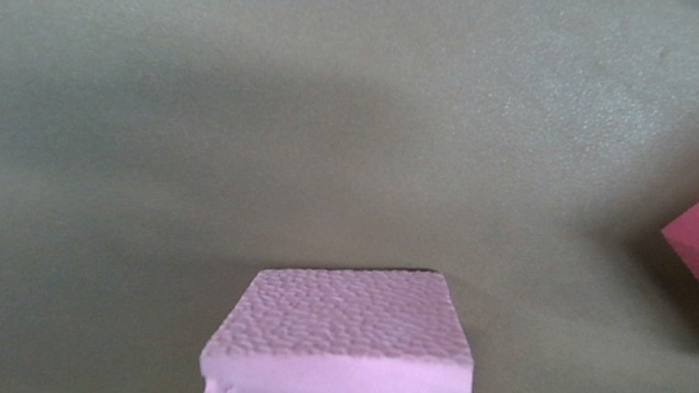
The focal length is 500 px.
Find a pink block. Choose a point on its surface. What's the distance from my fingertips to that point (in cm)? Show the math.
Where the fingertips would meet: at (345, 383), depth ≈ 16.4 cm
Pink block: at (337, 368), depth ≈ 10.8 cm
Ahead = object depth − fingertip depth = 10.8 − 16.4 = -5.6 cm
Right of the fingertips ≈ 0.2 cm
Down from the fingertips ≈ -2.4 cm
Straight-line distance = √(ahead² + right² + down²) = √((-5.6)² + 0.2² + (-2.4)²) = 6.1 cm
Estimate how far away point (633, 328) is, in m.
0.169
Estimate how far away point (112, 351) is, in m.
0.171
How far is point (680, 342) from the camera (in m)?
0.170
